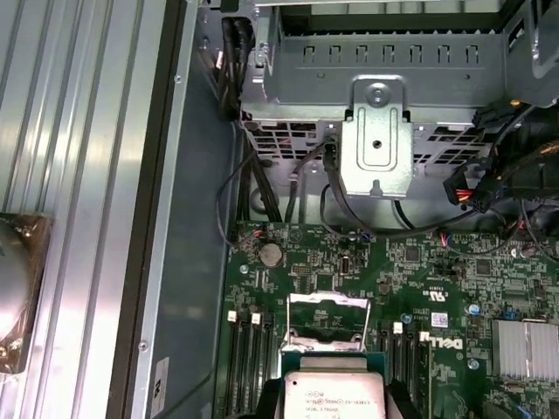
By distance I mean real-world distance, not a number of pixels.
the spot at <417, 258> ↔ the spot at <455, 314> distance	56 millimeters.
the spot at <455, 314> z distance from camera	290 millimeters.
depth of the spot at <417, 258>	298 millimeters.
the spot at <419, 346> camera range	288 millimeters.
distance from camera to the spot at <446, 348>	287 millimeters.
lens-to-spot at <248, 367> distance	295 millimeters.
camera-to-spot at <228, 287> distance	303 millimeters.
